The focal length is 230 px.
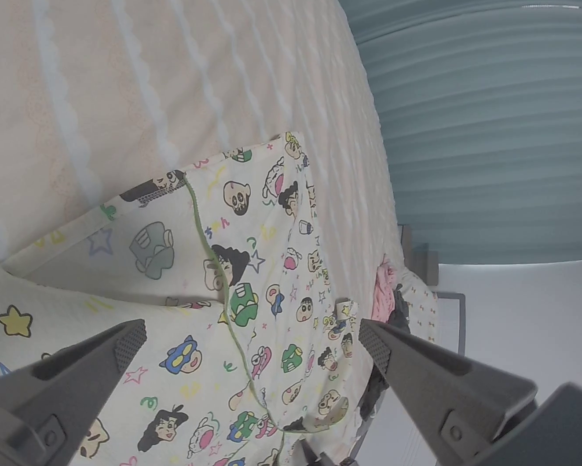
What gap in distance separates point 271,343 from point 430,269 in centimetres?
178.6

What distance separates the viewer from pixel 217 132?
8.94 inches

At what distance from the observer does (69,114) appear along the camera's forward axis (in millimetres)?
103

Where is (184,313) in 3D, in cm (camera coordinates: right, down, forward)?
(-9.4, 7.6, 18.8)

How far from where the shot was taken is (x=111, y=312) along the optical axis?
12.7 cm

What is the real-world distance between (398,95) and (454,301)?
54.29 inches

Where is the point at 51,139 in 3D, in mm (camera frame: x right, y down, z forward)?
(-164, -62, 96)

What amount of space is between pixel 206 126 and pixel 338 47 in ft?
2.34

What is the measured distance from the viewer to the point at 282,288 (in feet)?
1.07

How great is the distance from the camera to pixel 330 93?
51.6cm

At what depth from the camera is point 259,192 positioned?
0.28 meters

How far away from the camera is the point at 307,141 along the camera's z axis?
399 millimetres

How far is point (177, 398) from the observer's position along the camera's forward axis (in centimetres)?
18.4

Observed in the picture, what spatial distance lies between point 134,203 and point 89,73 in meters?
0.12

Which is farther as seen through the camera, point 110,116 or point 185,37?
point 185,37

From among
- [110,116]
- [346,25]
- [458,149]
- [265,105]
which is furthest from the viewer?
[458,149]

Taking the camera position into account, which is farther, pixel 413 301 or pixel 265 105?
pixel 413 301

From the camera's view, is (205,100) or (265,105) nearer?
(205,100)

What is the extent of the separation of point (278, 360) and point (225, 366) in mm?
118

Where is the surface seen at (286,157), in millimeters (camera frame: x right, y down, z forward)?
(-5, -110, 326)

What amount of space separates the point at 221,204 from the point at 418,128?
1.41 m

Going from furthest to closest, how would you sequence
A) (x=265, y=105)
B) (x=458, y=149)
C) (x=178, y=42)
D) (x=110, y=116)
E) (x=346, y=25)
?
1. (x=458, y=149)
2. (x=346, y=25)
3. (x=265, y=105)
4. (x=178, y=42)
5. (x=110, y=116)

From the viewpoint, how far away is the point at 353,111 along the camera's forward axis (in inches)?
26.93
